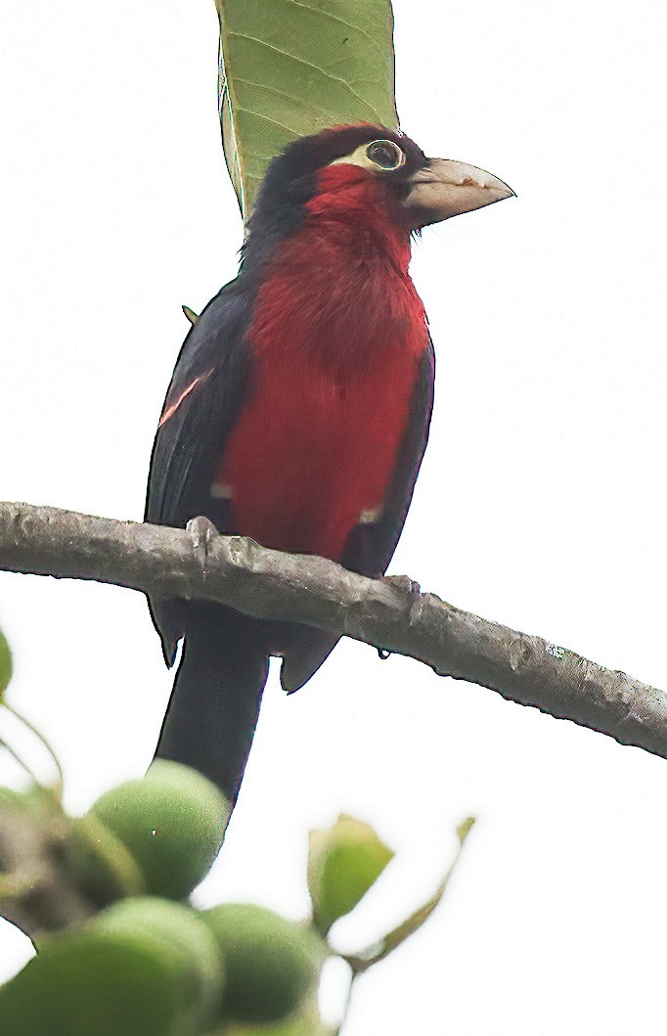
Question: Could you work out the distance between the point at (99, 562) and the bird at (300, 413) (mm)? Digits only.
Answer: 155

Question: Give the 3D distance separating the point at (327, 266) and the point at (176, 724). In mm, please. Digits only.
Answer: 158

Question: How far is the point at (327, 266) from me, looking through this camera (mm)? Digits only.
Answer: 583

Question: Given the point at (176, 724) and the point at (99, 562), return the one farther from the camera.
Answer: point at (176, 724)

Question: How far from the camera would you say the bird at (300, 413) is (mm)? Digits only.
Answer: 557

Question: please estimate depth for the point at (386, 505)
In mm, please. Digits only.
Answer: 585

